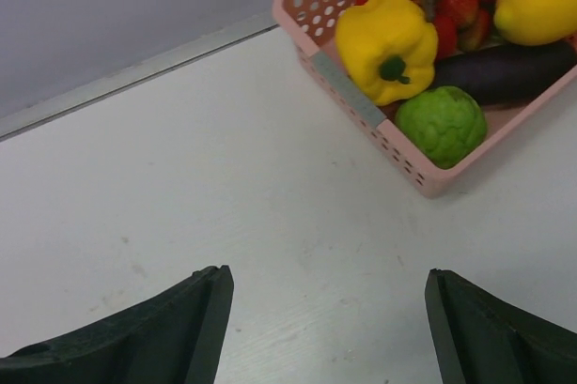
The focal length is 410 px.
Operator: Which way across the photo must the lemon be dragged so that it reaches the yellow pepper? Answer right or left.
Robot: left
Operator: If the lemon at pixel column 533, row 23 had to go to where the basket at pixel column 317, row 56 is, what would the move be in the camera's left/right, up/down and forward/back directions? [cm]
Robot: left: 16.7 / down: 2.5 / forward: 0.6
